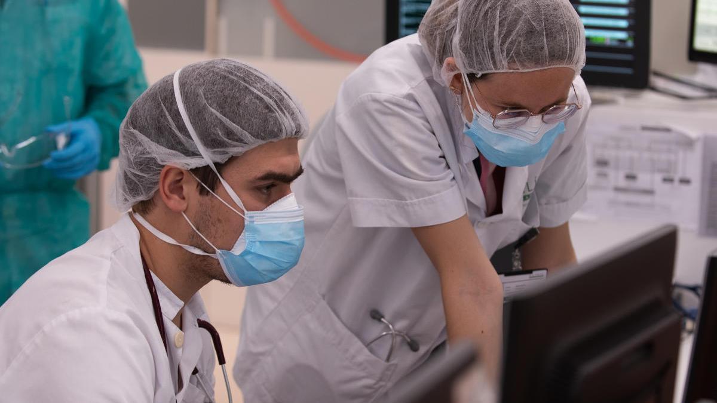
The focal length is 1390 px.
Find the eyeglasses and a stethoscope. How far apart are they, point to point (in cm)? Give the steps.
Eyeglasses: pixel (526, 114), depth ≈ 182.1 cm
Stethoscope: pixel (392, 334), depth ≈ 193.2 cm
Difference across the image ≈ 34.4 cm
Depth difference = 193.2 - 182.1 = 11.1 cm
Straight-line distance = √(difference across the image² + depth difference²) = √(34.4² + 11.1²) = 36.1 cm
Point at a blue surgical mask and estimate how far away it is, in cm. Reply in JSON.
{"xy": [259, 233], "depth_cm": 176.4}
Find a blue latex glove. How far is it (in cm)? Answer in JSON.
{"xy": [76, 150], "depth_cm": 249.1}
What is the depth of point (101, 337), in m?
1.570
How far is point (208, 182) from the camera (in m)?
1.738
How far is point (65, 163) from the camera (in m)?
2.491
